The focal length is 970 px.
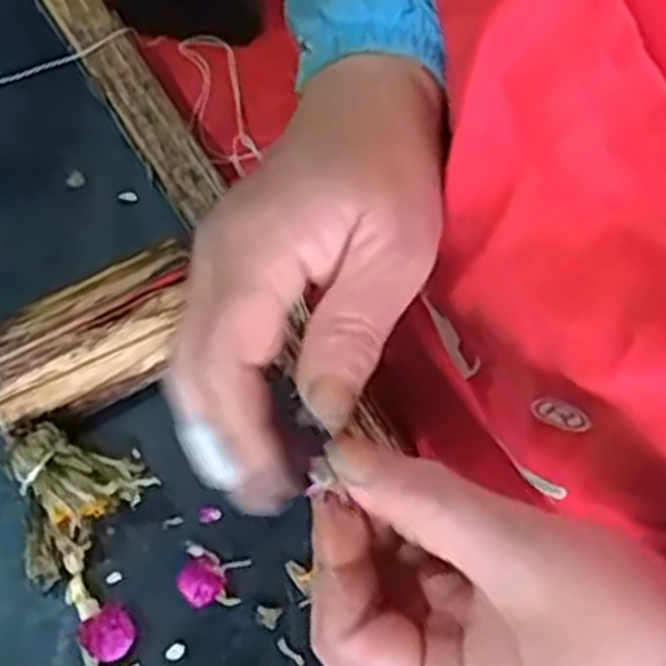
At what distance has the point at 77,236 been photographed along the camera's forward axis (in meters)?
0.426

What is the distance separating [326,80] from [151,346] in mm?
127

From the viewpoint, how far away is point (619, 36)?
0.839 feet

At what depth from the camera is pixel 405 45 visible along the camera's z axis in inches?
12.68

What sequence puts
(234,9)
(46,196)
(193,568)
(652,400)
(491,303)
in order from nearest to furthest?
(652,400)
(491,303)
(193,568)
(46,196)
(234,9)

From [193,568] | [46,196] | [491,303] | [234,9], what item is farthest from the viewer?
[234,9]

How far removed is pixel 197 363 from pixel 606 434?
0.455 feet

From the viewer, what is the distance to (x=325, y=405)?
280 mm

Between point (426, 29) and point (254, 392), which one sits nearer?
point (254, 392)

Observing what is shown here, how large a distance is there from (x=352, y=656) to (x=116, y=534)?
15.2 centimetres

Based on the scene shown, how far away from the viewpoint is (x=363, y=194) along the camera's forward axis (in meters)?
0.293

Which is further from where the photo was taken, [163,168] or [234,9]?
[234,9]

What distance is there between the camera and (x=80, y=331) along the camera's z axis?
1.219 feet

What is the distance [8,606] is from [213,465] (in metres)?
0.128

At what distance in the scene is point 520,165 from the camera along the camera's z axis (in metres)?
0.289

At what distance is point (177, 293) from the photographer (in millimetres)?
382

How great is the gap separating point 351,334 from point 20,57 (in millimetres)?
261

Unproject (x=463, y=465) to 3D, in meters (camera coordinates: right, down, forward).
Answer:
(0.060, 0.061, 0.452)

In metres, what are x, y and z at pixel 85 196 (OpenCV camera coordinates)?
(-0.112, -0.062, 0.434)

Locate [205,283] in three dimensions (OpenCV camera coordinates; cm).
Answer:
(-3.8, -1.5, 29.0)

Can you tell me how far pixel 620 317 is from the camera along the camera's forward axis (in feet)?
0.874

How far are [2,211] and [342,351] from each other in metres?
0.216

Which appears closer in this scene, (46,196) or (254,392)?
(254,392)
